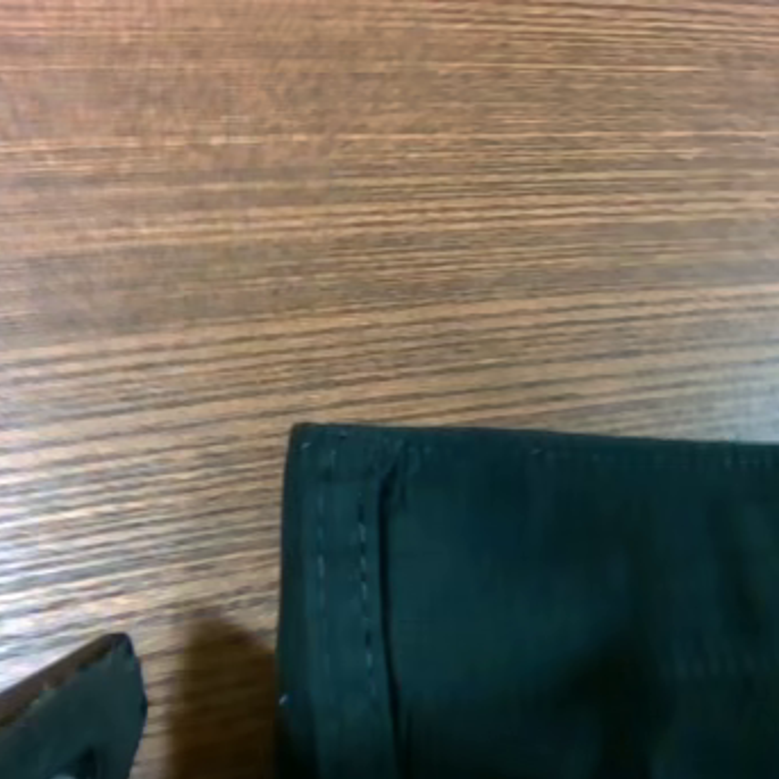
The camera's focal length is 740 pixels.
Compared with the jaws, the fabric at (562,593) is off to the right.
